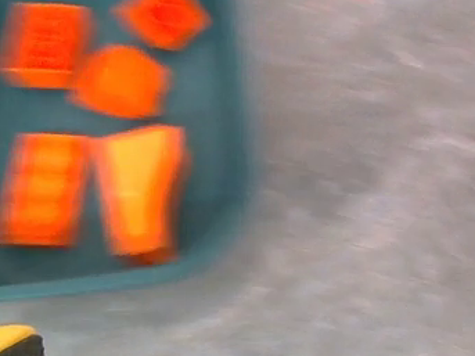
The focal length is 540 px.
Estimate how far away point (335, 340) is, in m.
0.283
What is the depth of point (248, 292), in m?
0.290
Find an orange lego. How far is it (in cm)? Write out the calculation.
Position in the image: (38, 212)
Opposite edges: (33, 246), (48, 133)
Size in pixels = √((48 − 33)² + (246 − 133)²) = 114 px
Real size ≈ 6.3 cm
Distance = focal length × real size / size in pixels = 540 × 6.3 / 114 = 29.8 cm
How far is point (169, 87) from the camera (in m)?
0.333
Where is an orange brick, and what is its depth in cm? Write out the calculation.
Position in the image: (47, 35)
Opposite edges: (33, 88), (53, 3)
Size in pixels = √((53 − 33)² + (88 − 3)²) = 87 px
Real size ≈ 5.4 cm
Distance = focal length × real size / size in pixels = 540 × 5.4 / 87 = 33.5 cm
